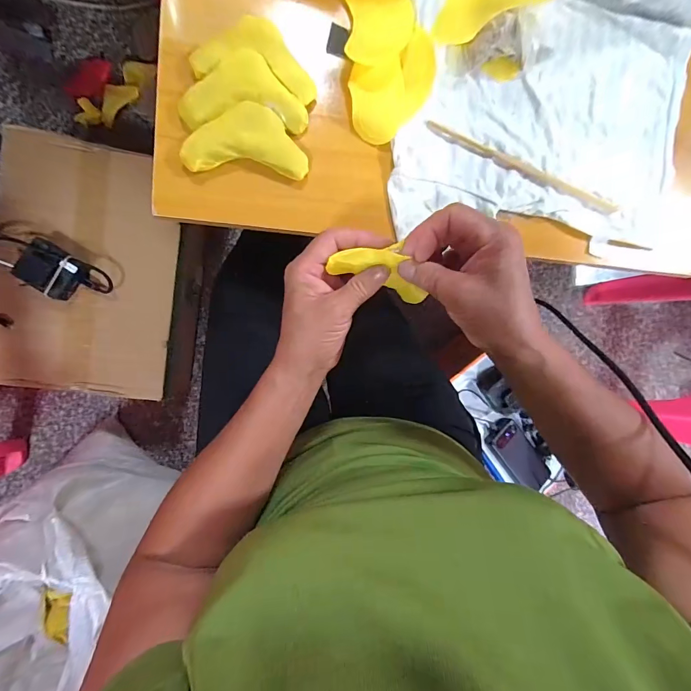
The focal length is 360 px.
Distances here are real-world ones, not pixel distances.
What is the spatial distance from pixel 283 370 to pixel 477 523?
0.564 feet

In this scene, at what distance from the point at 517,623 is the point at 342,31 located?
478 millimetres

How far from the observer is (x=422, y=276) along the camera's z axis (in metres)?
0.268

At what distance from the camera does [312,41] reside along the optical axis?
346 mm

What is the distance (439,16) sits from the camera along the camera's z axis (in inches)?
13.96

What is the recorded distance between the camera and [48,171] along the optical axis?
0.591m

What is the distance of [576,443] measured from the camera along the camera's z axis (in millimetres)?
295

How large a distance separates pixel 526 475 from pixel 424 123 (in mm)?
619

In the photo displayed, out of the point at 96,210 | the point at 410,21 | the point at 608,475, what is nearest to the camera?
the point at 608,475

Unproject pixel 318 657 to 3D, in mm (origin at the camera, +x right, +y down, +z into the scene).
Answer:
(-12, 140, 163)

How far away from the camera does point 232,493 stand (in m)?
0.287

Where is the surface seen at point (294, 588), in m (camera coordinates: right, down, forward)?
(-0.026, 0.125, 0.187)

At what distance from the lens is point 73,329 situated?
61.0 cm

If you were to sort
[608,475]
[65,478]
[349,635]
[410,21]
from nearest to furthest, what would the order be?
[349,635], [608,475], [410,21], [65,478]

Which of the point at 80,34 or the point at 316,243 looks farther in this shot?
the point at 80,34

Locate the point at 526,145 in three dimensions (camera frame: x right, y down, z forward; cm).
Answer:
(18.9, -20.8, 37.8)

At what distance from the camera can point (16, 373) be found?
0.598 m

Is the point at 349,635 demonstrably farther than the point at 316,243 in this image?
No

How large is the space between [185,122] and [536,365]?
1.174 feet

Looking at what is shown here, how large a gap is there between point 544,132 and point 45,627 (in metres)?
0.988

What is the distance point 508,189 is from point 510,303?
0.201 m

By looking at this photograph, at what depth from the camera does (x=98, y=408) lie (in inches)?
31.08

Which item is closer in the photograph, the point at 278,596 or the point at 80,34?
the point at 278,596
